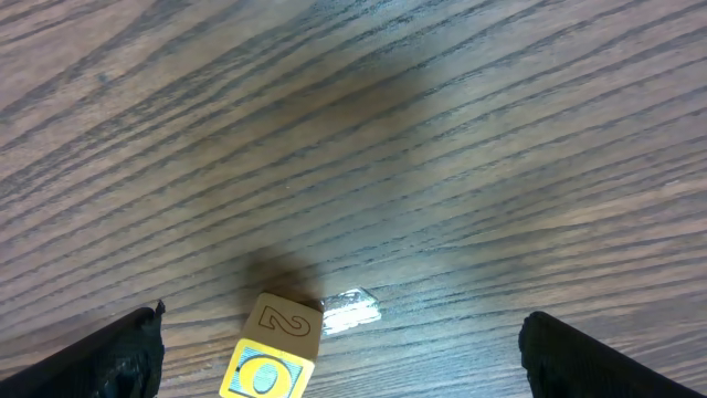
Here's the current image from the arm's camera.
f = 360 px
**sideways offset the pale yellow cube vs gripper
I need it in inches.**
Left 1.1 inches

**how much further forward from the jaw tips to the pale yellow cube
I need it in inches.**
0.9 inches

